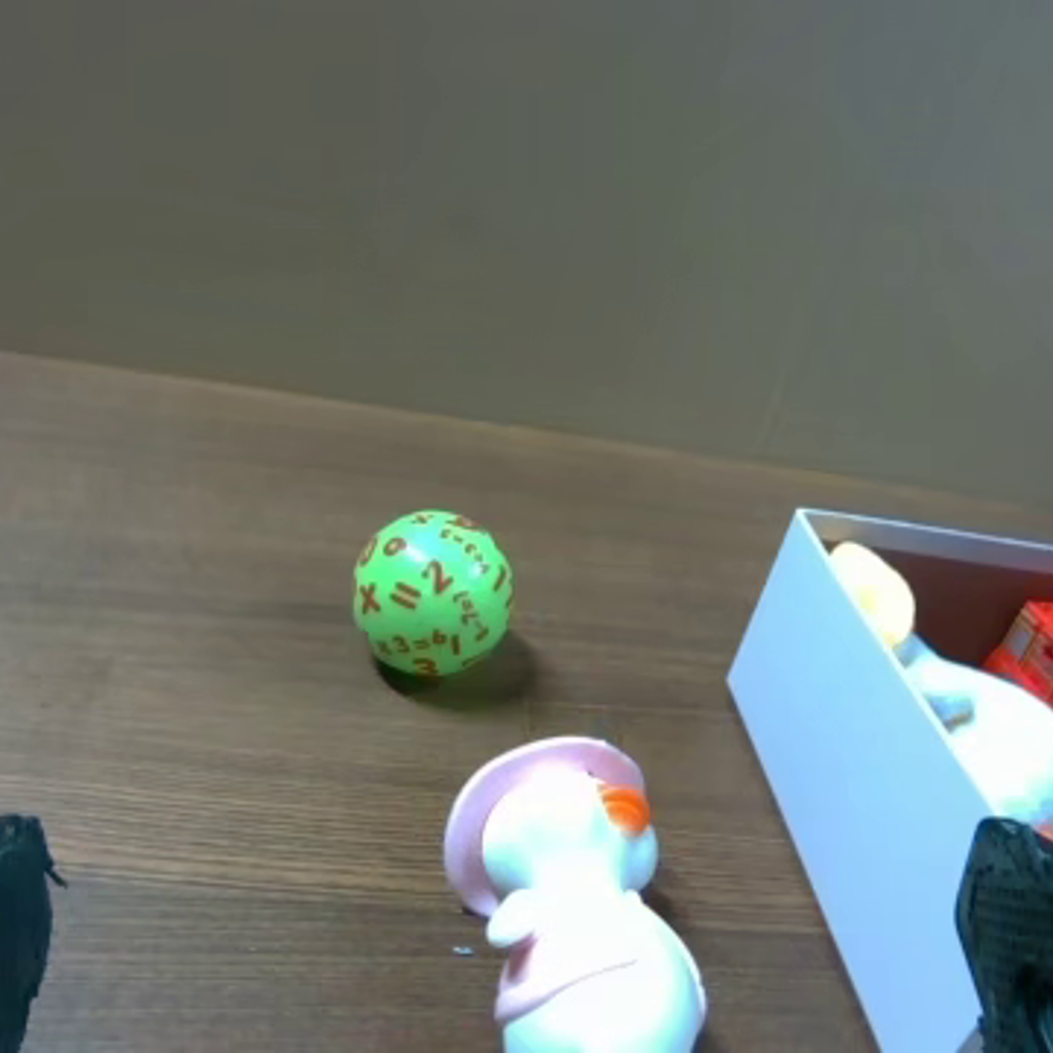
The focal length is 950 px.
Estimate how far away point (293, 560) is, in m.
0.44
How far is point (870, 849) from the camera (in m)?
0.30
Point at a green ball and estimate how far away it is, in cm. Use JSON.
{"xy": [434, 580], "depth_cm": 35.2}
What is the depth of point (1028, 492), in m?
0.70
